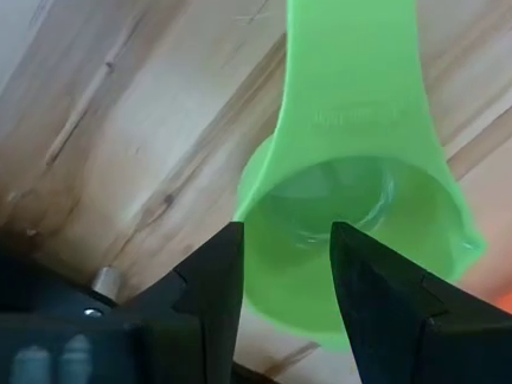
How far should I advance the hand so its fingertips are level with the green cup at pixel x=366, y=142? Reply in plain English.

Looking down the gripper's axis, the fingertips are behind the green cup at pixel x=366, y=142 by 0.5 cm.

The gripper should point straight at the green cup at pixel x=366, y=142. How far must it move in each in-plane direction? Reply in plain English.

For the TCP to aim directly at the green cup at pixel x=366, y=142, the required in-plane correction is 2.0 cm to the right and 2.7 cm up.

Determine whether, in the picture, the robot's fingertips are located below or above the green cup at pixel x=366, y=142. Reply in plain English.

The robot's fingertips appear below the green cup at pixel x=366, y=142 in the picture.

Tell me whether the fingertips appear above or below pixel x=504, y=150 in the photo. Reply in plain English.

In the photo, the fingertips are below pixel x=504, y=150.

